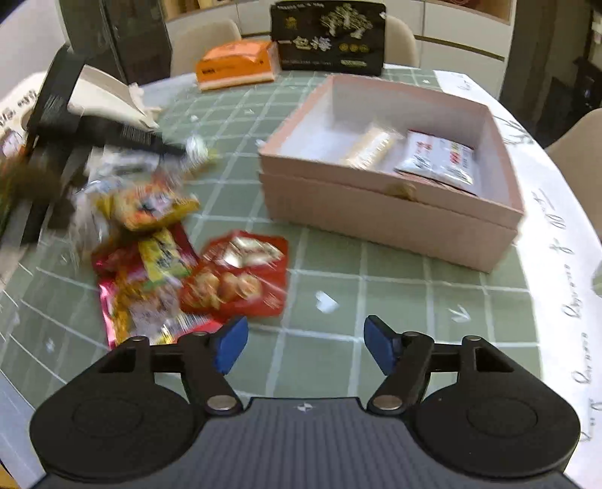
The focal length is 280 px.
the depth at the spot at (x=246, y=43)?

413 millimetres.

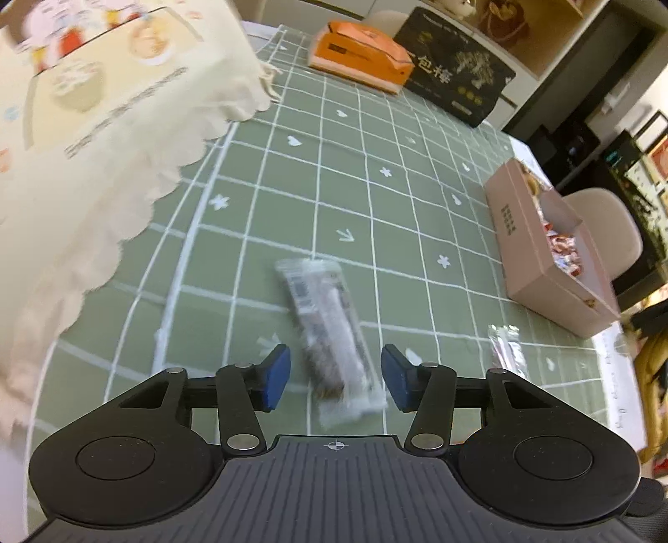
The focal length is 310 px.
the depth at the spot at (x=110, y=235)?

157 millimetres.

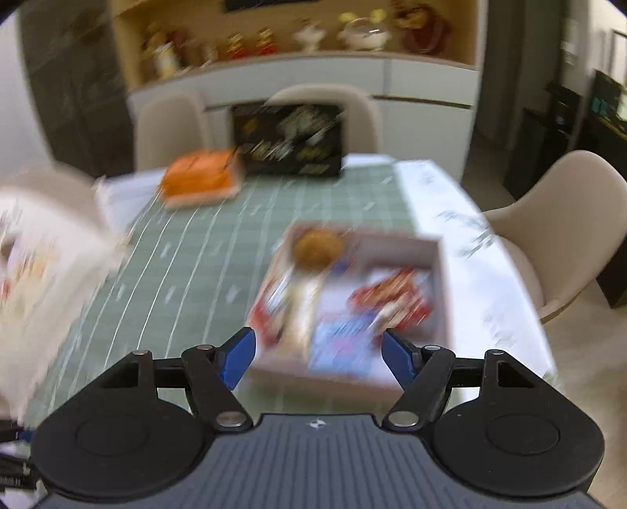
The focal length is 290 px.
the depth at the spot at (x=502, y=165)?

2180 millimetres.

